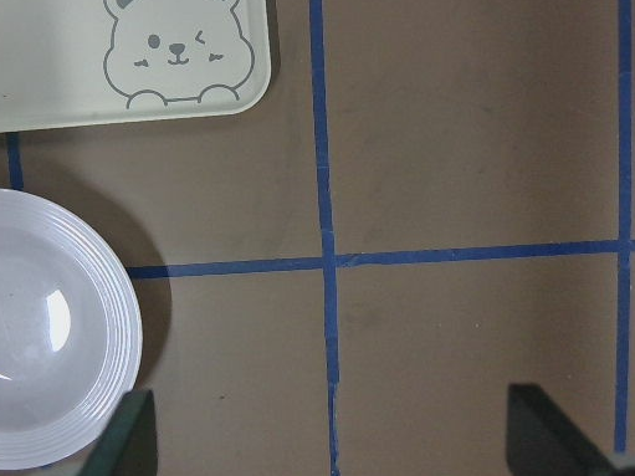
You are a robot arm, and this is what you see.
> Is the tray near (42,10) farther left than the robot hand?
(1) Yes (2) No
1
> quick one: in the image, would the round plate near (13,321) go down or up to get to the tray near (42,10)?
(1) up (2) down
1
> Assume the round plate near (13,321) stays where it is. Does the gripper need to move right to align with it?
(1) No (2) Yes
1
